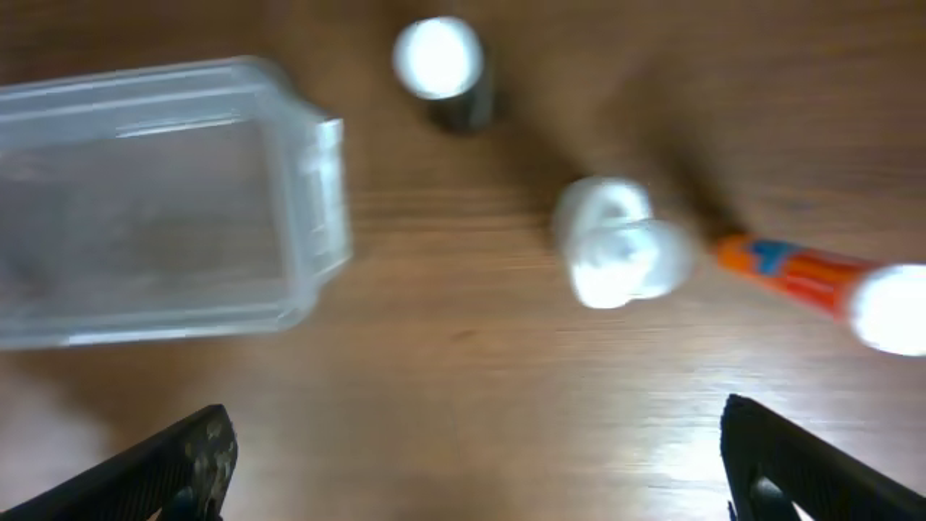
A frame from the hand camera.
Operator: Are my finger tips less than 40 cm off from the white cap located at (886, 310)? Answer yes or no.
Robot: Yes.
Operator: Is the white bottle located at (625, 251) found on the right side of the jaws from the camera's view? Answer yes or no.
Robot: Yes.
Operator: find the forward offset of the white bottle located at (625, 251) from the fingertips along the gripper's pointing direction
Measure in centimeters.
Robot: 8.7
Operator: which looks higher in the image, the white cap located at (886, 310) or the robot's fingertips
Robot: The white cap located at (886, 310).
